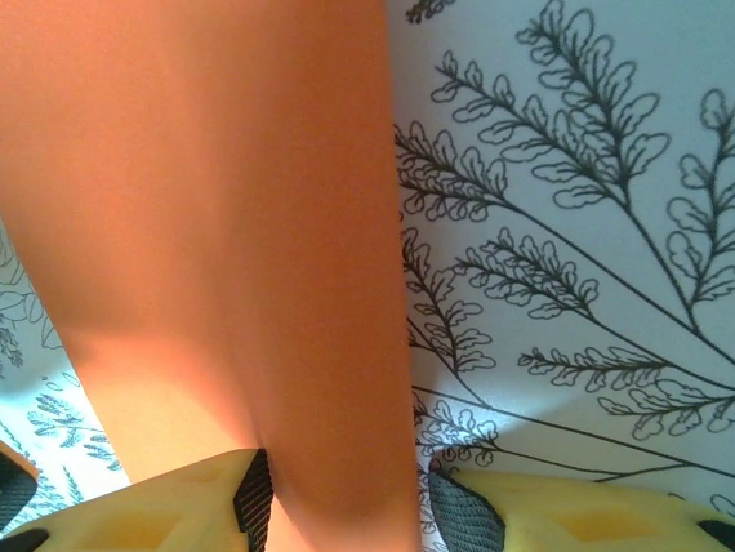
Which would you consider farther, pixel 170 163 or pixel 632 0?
pixel 170 163

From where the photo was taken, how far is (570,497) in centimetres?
7.1

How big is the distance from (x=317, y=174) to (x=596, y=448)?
0.054 metres

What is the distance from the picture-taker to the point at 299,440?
89mm

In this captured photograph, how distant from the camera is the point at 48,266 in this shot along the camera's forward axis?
4.08 inches

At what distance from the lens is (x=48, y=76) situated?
77 mm

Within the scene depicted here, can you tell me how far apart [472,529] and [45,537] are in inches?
2.36

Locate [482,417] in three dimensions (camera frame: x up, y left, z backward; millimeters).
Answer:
(-22, -18, -77)

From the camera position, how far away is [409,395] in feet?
0.260

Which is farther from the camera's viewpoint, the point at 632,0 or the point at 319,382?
the point at 319,382

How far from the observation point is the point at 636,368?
0.207 ft

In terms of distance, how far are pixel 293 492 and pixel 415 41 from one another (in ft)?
0.274

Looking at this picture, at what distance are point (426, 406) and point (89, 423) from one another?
3.94 inches

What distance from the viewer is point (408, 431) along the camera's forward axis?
0.271 feet

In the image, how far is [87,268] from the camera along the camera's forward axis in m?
0.098

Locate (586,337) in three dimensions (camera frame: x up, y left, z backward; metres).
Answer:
(-0.008, -0.028, -0.064)

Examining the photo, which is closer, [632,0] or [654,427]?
[632,0]

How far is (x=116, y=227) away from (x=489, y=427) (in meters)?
0.071

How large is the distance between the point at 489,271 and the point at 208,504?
0.049 metres

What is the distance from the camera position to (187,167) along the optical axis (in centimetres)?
7.3

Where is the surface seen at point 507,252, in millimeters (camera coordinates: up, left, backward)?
(3, -17, -63)
